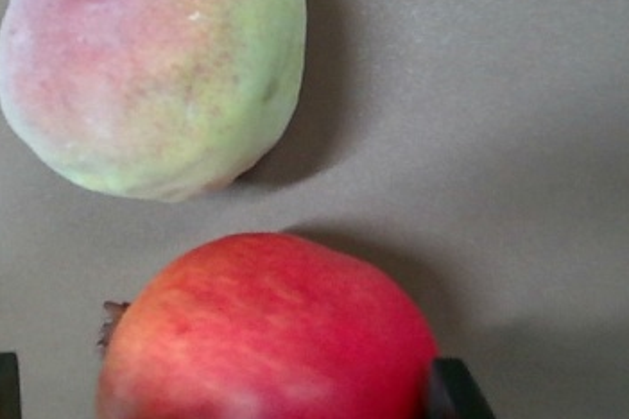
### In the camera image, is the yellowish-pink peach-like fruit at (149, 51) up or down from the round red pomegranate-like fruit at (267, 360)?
up

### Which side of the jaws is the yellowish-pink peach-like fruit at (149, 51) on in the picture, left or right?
left

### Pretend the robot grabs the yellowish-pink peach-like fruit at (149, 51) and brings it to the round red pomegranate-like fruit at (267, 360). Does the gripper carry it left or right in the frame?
right

